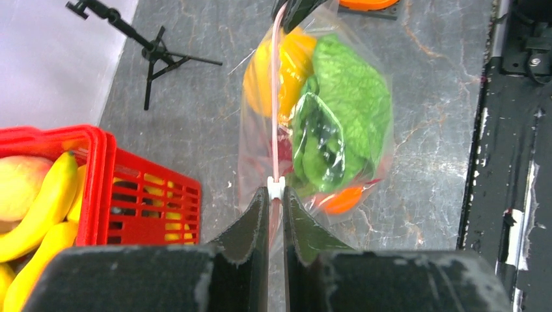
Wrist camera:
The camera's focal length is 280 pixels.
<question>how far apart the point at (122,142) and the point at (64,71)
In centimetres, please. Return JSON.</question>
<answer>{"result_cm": 17.8}</answer>
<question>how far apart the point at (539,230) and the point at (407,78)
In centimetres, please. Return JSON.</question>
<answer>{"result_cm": 26.0}</answer>
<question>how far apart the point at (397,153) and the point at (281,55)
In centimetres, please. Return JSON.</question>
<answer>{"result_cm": 29.2}</answer>
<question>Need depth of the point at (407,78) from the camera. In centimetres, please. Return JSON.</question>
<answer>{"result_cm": 43.1}</answer>
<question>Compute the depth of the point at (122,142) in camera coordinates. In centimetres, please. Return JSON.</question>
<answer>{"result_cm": 58.3}</answer>
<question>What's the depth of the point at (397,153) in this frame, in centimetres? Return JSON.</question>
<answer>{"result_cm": 41.5}</answer>
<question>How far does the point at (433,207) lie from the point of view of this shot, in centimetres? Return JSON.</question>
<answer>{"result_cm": 38.8}</answer>
